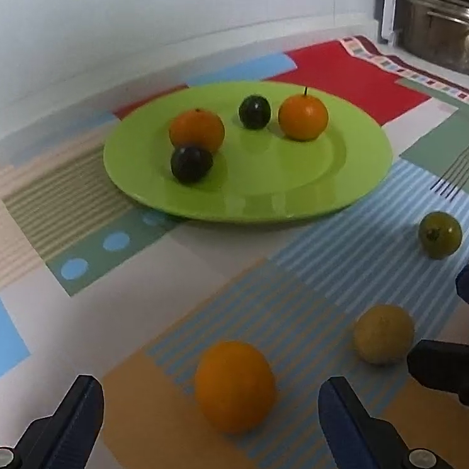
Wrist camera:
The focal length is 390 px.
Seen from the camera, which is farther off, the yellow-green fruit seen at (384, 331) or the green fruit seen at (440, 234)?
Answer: green fruit
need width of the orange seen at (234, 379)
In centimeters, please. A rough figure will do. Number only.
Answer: 3
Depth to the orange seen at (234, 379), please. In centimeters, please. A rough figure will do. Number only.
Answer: 14
